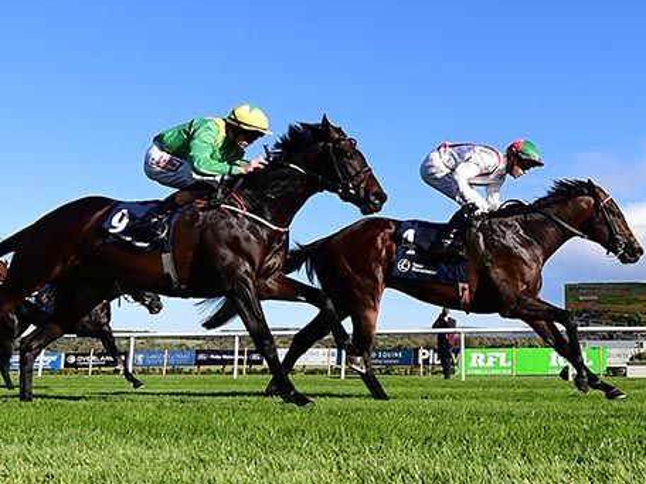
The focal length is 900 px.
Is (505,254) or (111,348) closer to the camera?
(505,254)

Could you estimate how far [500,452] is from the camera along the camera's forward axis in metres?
3.50

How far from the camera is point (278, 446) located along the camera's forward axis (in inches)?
148

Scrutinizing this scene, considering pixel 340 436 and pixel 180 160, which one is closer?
pixel 340 436

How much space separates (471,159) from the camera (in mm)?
8844

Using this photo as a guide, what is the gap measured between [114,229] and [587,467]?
15.9ft

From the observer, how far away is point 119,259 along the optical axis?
7147mm

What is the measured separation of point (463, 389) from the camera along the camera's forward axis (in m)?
10.8

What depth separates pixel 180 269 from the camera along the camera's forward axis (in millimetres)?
6908

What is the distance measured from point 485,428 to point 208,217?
307 centimetres

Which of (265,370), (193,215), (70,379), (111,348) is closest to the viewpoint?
(193,215)

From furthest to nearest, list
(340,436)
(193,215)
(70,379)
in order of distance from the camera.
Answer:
(70,379) > (193,215) > (340,436)

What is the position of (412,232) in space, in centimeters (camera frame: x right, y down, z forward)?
(87, -9, 879)

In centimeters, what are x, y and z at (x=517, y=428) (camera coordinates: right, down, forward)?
(96, 92, 449)

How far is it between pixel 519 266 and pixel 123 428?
4.97 m

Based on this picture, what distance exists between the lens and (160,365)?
30.0 meters

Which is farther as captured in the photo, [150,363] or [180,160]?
[150,363]

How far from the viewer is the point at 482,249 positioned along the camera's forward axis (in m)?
8.64

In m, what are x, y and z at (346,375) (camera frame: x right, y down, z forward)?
(0.49, 2.82, 19.06)

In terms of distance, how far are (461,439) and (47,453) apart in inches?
69.0

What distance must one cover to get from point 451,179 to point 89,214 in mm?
3588

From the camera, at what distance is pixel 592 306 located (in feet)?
172

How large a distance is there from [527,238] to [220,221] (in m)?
3.45
